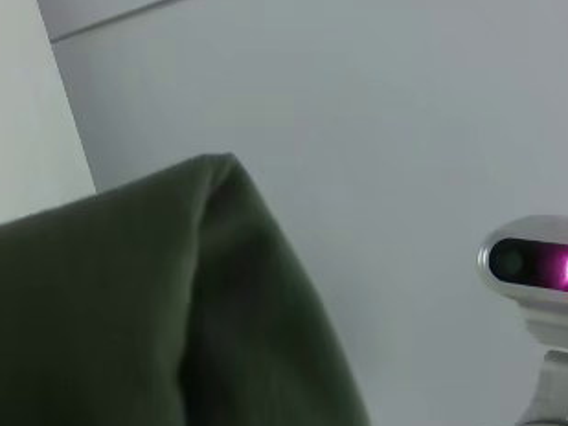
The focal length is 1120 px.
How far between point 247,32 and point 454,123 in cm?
12.5

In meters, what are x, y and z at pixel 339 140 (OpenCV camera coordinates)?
(0.031, -0.041, 0.639)

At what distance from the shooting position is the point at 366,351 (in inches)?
25.84

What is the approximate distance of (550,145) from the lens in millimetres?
625

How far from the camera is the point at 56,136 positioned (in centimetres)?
60.1

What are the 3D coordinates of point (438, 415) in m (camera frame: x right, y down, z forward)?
(0.089, 0.118, 0.657)

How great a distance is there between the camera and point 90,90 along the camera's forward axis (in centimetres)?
65.4

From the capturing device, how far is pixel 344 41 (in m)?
0.630

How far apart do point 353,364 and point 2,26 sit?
0.905 ft

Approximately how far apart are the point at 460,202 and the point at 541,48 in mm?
91

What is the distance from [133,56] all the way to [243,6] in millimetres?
69

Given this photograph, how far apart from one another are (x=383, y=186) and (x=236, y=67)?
10.7 cm

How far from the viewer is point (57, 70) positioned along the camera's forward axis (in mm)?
641

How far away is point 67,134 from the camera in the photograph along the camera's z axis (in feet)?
2.027

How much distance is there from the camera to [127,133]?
0.654 metres

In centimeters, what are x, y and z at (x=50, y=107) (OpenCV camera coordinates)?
(-12.7, -5.8, 60.4)

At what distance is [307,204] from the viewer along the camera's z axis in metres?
0.647

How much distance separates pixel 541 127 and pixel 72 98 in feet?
0.864
